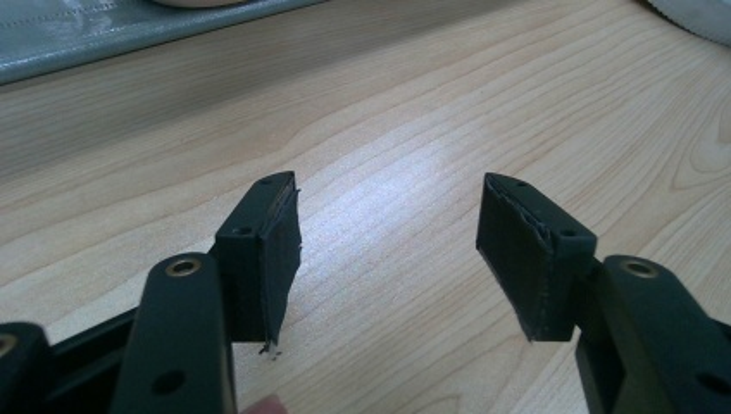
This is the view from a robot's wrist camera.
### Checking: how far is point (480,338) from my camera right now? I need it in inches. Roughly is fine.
Roughly 6 inches.

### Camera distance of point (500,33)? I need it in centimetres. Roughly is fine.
Somewhere near 24 centimetres.

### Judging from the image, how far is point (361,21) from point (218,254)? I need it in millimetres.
Around 183 millimetres.

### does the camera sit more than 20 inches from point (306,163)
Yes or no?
no

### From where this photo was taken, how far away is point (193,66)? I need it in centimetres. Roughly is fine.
17 centimetres.

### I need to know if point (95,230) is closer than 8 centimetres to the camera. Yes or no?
no

